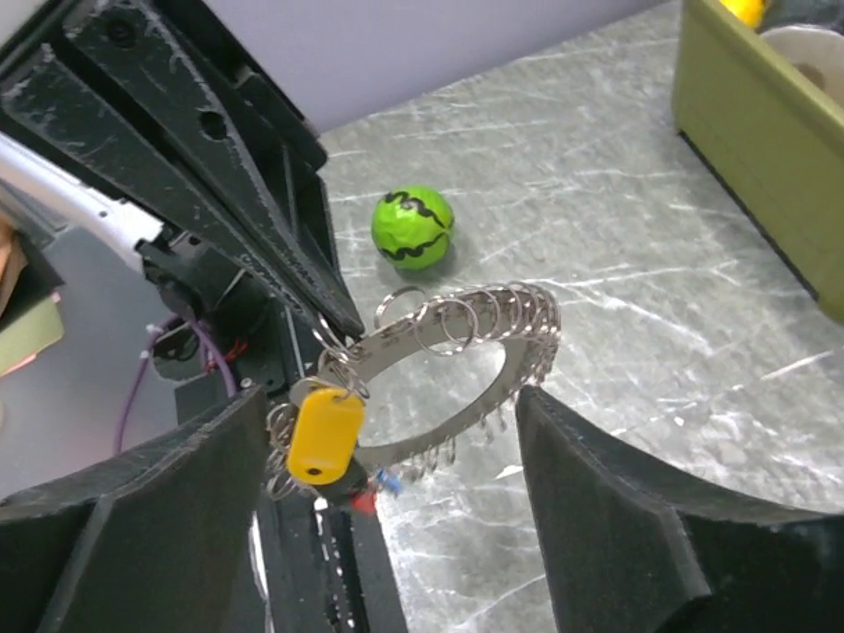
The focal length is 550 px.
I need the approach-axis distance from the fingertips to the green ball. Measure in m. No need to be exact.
0.32 metres.
